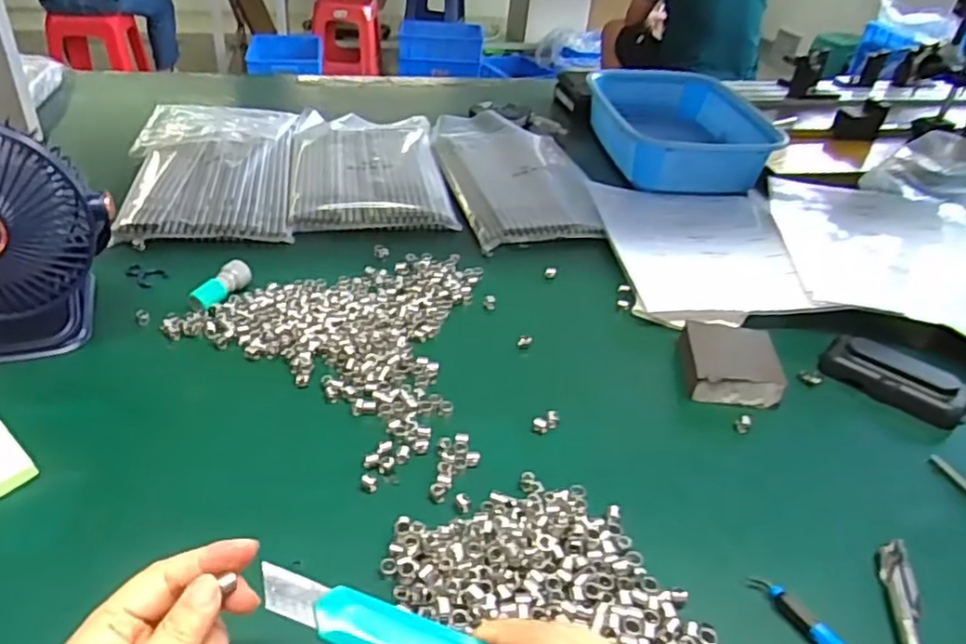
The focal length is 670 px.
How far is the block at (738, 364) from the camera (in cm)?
56.1
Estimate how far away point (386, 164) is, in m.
0.840
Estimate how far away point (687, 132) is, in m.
0.910
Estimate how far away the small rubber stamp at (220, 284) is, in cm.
61.1
